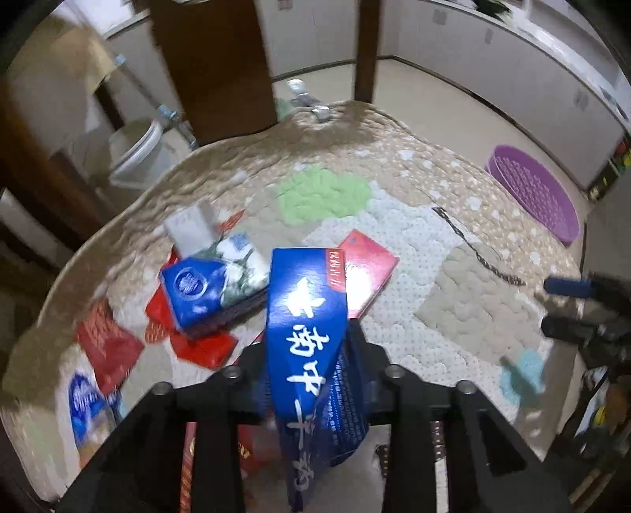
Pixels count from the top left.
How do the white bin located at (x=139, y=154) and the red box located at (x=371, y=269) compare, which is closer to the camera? The red box
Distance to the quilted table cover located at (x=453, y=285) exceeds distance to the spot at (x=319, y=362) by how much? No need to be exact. 83 mm
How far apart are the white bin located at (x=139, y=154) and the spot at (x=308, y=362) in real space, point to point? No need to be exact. 717 mm
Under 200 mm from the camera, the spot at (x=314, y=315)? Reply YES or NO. YES
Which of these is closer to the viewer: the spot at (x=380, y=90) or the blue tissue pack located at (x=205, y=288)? The blue tissue pack located at (x=205, y=288)
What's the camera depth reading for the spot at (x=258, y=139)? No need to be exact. 230 mm
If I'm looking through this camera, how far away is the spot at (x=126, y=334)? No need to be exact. 155 mm
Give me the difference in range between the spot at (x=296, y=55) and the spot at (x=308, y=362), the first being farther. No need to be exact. 1087 mm
